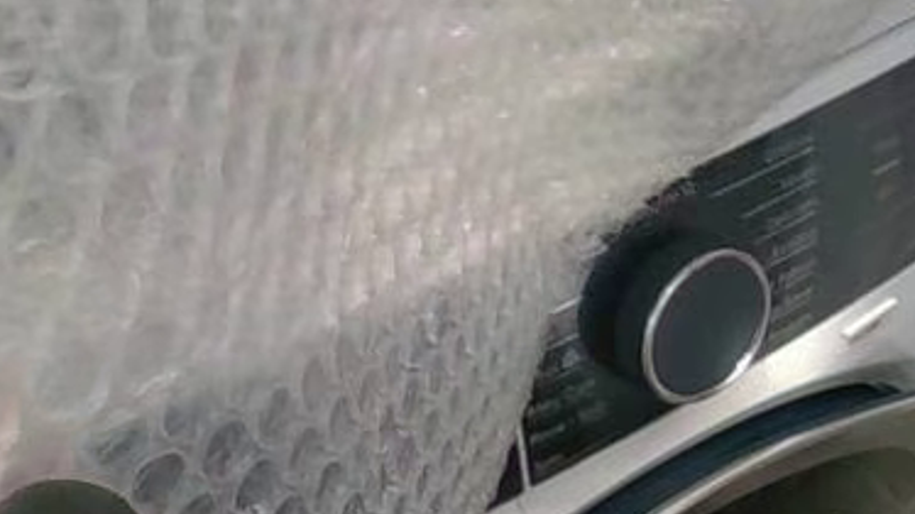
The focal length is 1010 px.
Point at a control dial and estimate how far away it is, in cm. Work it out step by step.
Location: (674, 307)
Edges: (632, 379), (723, 242)
Size in the image = √((723 - 632)² + (379 - 242)²) = 164 px
Actual size ≈ 4.8 cm
Depth = focal length × actual size / size in the image = 1010 × 4.8 / 164 = 29.6 cm
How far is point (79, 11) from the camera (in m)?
0.107
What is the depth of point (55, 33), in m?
0.104
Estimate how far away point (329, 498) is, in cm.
16.5
